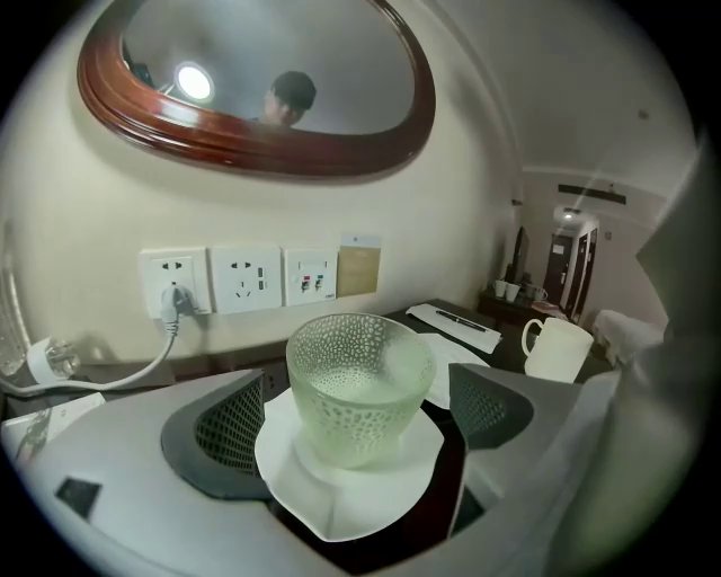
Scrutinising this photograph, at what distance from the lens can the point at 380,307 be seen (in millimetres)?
388

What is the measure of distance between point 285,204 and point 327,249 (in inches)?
3.68

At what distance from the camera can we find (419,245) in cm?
42.6

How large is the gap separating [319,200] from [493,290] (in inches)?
52.72

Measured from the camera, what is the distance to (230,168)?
0.500ft

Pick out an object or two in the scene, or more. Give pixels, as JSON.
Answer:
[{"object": "pale green patterned glass cup", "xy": [358, 383]}, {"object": "white saucer", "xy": [337, 496]}]

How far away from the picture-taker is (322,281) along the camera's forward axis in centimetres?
27.7

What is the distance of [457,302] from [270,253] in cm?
78.7

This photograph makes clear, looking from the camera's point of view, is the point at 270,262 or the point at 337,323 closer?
the point at 337,323

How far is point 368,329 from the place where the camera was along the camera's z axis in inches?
4.12

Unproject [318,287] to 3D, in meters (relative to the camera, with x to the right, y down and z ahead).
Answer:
(-0.063, 0.004, 0.275)

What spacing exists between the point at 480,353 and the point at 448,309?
0.21m

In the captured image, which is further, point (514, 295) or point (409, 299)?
point (514, 295)

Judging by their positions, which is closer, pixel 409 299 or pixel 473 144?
pixel 409 299

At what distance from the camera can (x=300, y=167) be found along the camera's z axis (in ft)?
0.64

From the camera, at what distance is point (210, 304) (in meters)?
0.18

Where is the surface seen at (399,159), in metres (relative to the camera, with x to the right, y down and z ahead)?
(0.086, -0.252, 0.289)

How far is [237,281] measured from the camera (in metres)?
0.20
